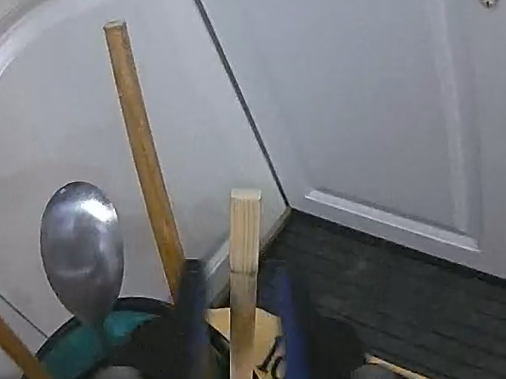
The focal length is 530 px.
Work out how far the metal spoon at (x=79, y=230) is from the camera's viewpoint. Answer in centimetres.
17.8 cm.

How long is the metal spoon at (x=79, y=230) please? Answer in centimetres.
5.1 cm.

